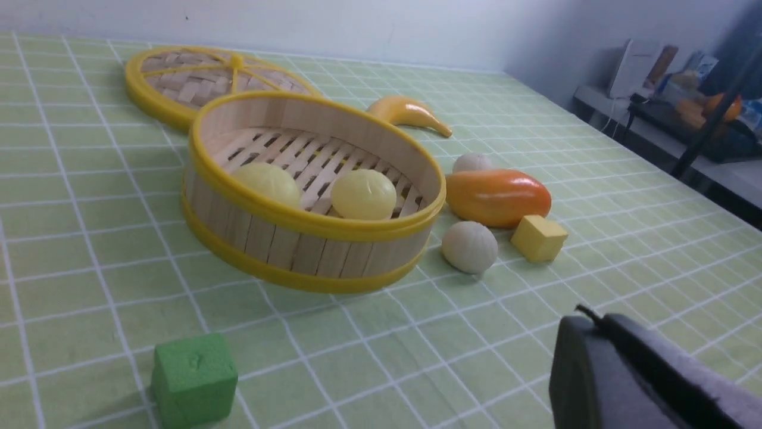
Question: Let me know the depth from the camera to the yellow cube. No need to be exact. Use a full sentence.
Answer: The distance from the camera to the yellow cube is 21 inches.

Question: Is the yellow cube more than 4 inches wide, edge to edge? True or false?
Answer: False

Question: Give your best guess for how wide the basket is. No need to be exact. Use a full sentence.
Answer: Edge to edge, the basket spans 8 inches.

